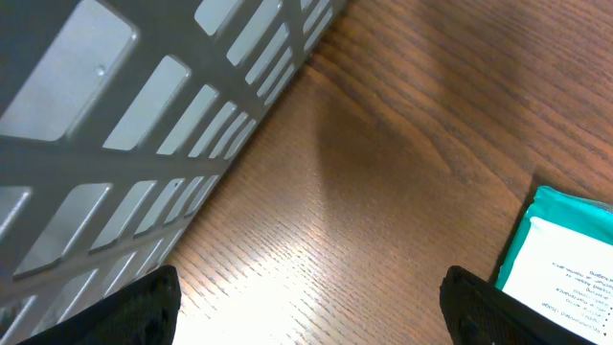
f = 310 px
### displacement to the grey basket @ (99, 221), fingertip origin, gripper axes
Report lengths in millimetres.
left: 75 millimetres, up: 8 millimetres and forward: 21 millimetres

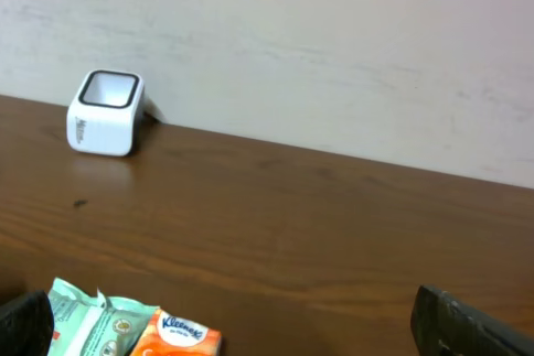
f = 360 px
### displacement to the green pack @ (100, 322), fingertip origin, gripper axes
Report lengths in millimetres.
left: 85 millimetres, down: 110 millimetres and forward: 108 millimetres

